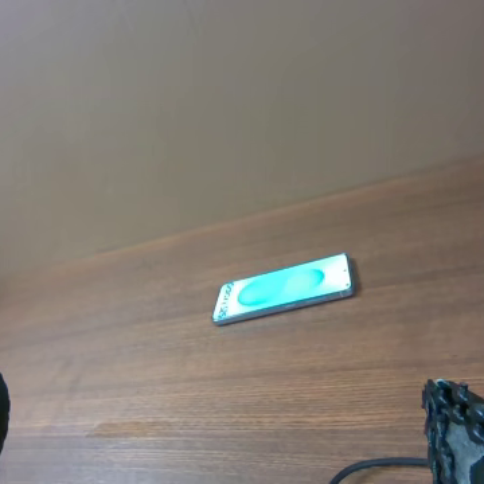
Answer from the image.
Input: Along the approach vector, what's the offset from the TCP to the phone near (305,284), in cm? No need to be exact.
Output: Still 31 cm.
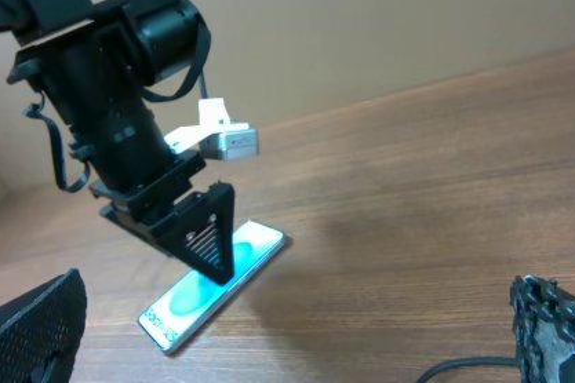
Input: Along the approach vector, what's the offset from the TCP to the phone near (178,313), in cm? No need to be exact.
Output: Still 22 cm.
